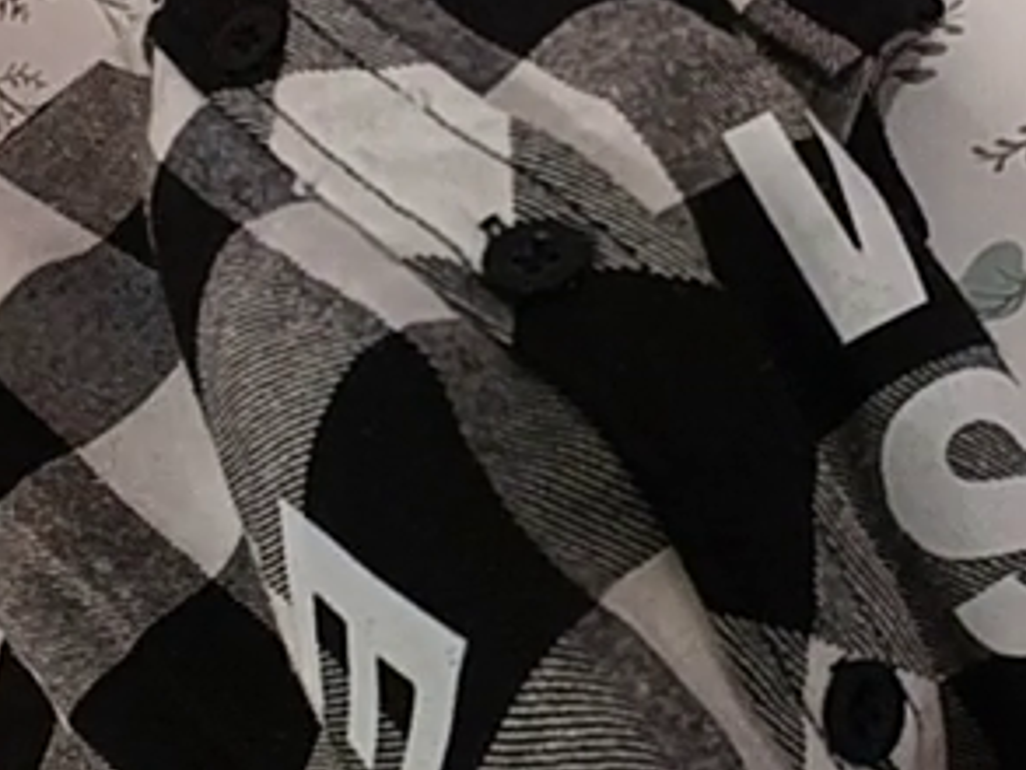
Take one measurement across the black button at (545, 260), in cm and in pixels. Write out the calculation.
Actual size ≈ 1.3 cm
Edge pixels: (484, 260), (590, 260)
Size in the image = 590 − 484 = 106 px
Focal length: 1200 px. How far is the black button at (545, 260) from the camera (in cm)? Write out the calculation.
Distance from the camera = focal length × actual size ÷ size in the image = 1200 × 1.3 ÷ 106 = 14.7 cm
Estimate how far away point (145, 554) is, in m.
0.188
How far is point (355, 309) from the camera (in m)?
0.133
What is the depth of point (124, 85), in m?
0.239
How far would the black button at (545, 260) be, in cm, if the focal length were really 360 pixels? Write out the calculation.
Distance from the camera = focal length × actual size ÷ size in the image = 360 × 1.3 ÷ 106 = 4.4 cm
